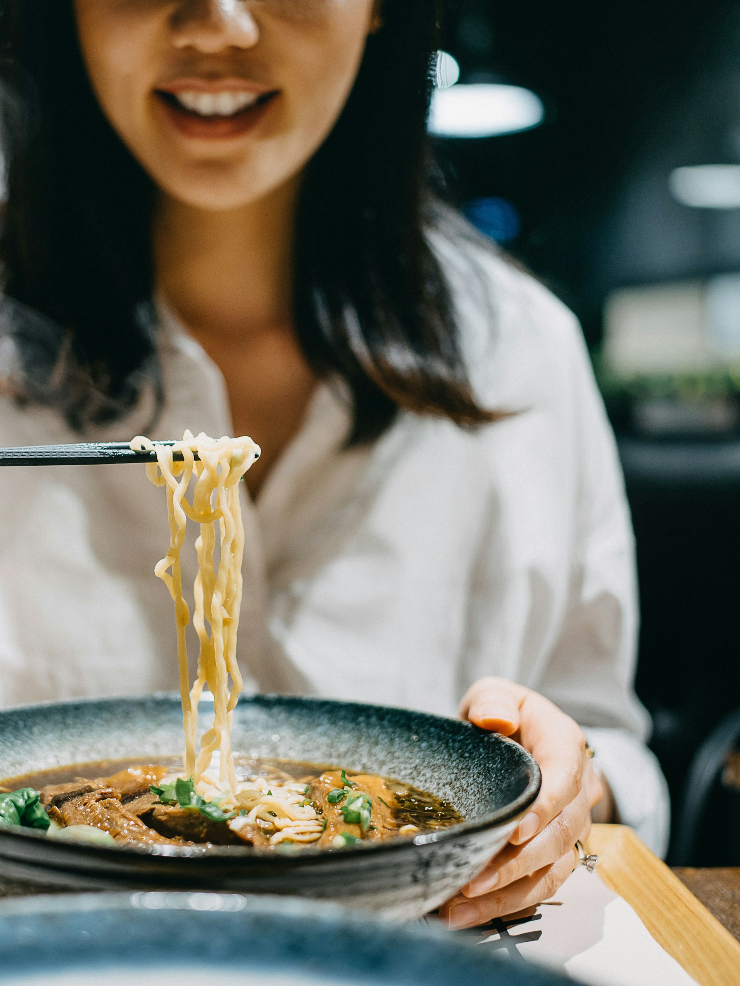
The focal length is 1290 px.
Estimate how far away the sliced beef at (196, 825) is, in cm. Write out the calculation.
Edges: (140, 818), (253, 841)
Physical size ≈ 3.8 cm
Size in pixels = √((253 - 140)² + (841 - 818)²) = 115 px
Depth = focal length · physical size / size in pixels = 1290 · 3.8 / 115 = 42.6 cm
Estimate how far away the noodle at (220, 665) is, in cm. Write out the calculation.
Edges: (186, 431), (259, 847)
Physical size ≈ 17.1 cm
Size in pixels = √((259 - 186)² + (847 - 431)²) = 422 px
Depth = focal length · physical size / size in pixels = 1290 · 17.1 / 422 = 52.3 cm
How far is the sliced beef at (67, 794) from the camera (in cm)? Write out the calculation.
Edges: (41, 797), (100, 787)
Physical size ≈ 2.1 cm
Size in pixels = √((100 - 41)² + (797 - 787)²) = 60 px
Depth = focal length · physical size / size in pixels = 1290 · 2.1 / 60 = 45.1 cm
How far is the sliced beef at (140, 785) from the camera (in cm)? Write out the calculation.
Edges: (113, 793), (167, 768)
Physical size ≈ 2.1 cm
Size in pixels = √((167 - 113)² + (793 - 768)²) = 60 px
Depth = focal length · physical size / size in pixels = 1290 · 2.1 / 60 = 45.1 cm
